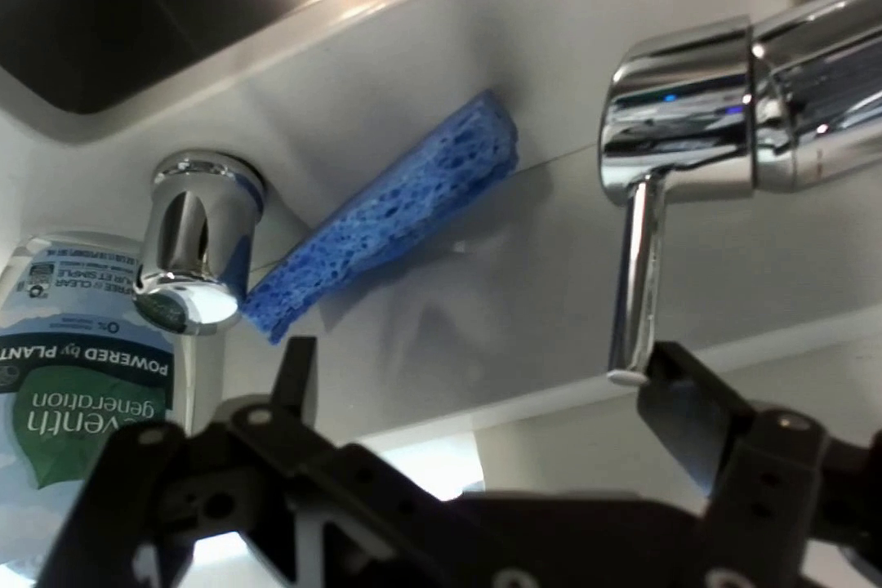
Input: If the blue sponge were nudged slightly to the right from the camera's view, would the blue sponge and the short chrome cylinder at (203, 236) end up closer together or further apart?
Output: Further apart.
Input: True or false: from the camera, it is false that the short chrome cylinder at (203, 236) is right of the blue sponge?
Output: True.
